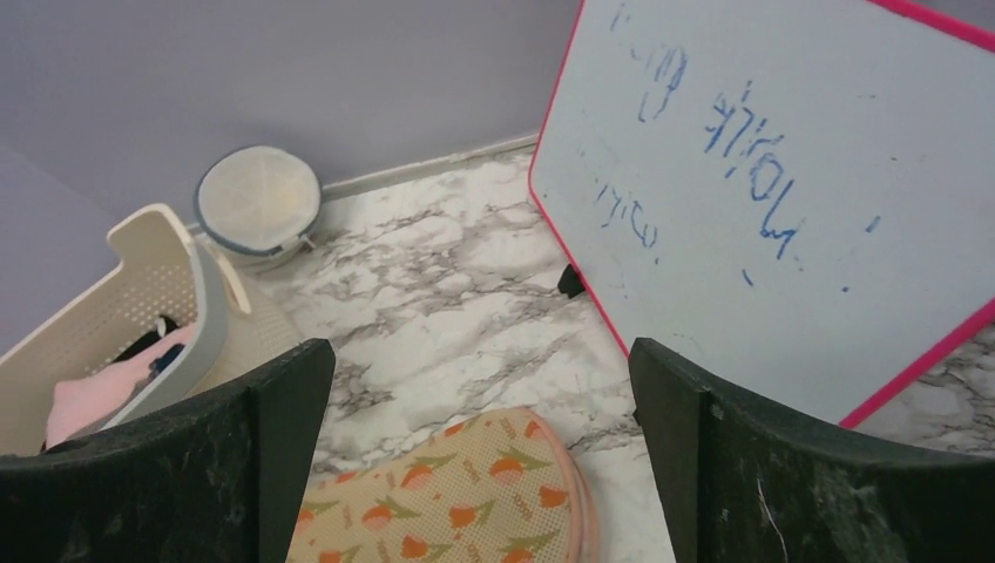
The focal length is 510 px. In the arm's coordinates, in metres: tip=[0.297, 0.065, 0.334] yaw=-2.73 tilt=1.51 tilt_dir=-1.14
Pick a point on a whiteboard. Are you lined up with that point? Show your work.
Whiteboard: at (762, 176)
Spot straight below the gripper: (634, 535)
Offset right in the picture ≈ 0.131 m
Offset up in the picture ≈ 0.160 m
Picture right, in the arm's axes = (cos(yaw), sin(yaw)) = (cos(-2.73), sin(-2.73)) = (-0.916, -0.400)
Picture up, in the arm's axes = (-sin(yaw), cos(yaw)) = (0.400, -0.916)
Move = offset right × picture right + offset up × picture up = 0.131 × (-0.916, -0.400) + 0.160 × (0.400, -0.916) = (-0.056, -0.199) m
Target = tip + move = (0.297, 0.065) + (-0.056, -0.199) = (0.241, -0.134) m
Distance to move = √((-0.056)² + (-0.199)²) = 0.207 m
Lined up (within 0.02 m)? 0.207 ≥ 0.02, so no
